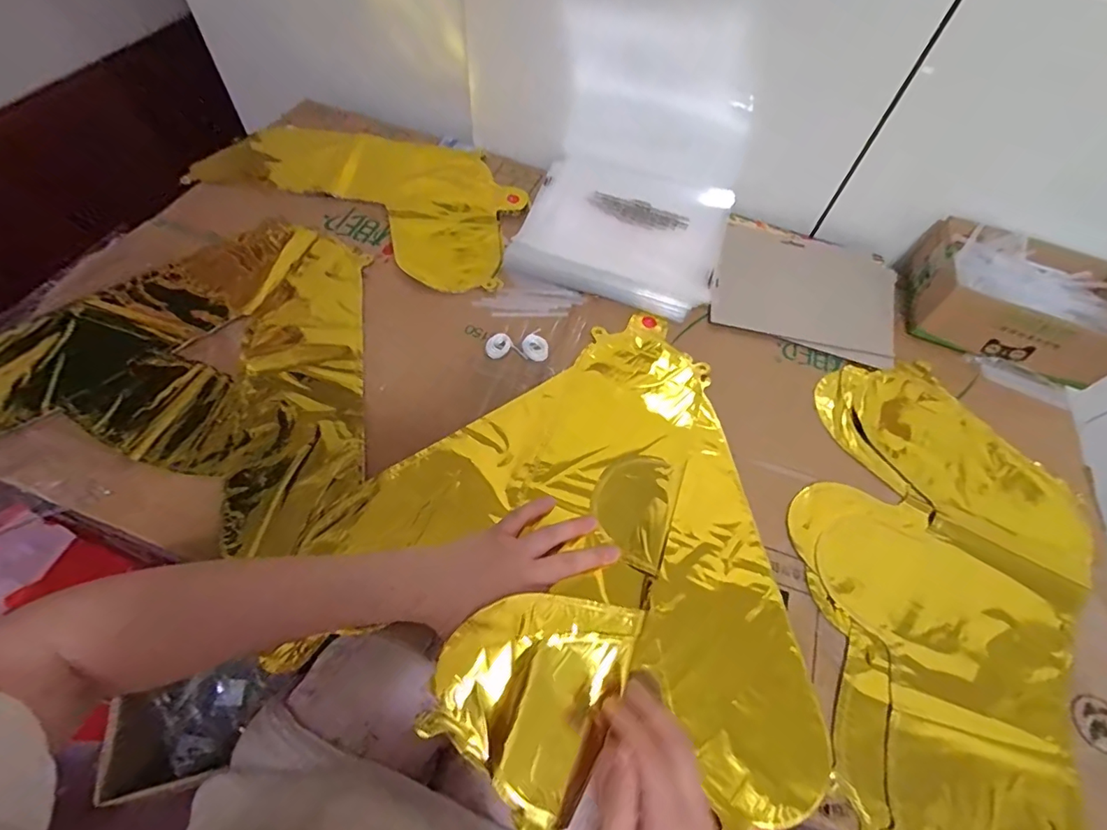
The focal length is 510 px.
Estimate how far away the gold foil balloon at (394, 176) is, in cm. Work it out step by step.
Edge pixels: (199, 160), (495, 287)
Actual span ≈ 37.7 cm
Span in the image = √((495 − 199)² + (287 − 160)²) = 322 px
Depth = focal length × actual span ÷ span in the image = 510 × 37.7 ÷ 322 = 59.7 cm
